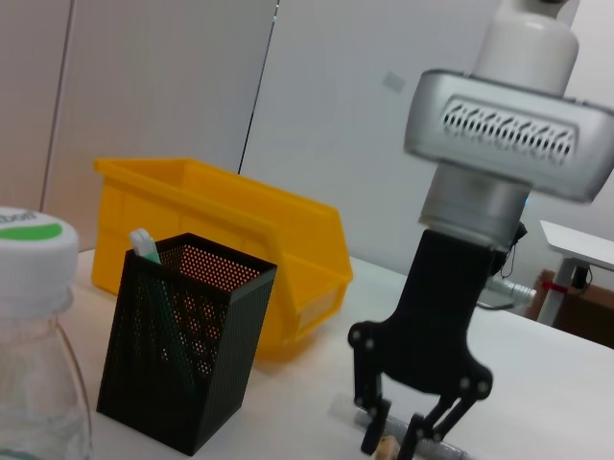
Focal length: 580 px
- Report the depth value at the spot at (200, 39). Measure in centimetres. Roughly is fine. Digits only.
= 73
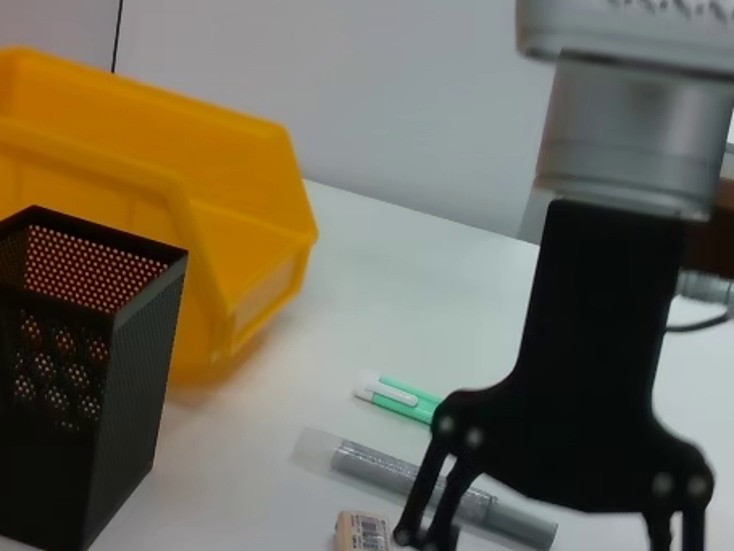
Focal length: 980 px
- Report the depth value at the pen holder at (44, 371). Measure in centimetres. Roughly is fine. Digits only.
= 36
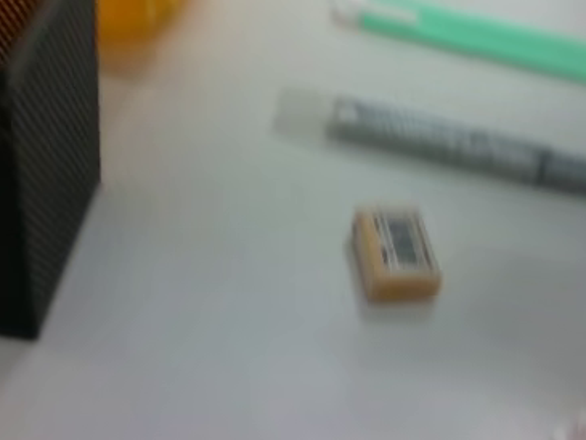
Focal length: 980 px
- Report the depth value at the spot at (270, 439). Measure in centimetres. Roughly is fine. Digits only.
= 28
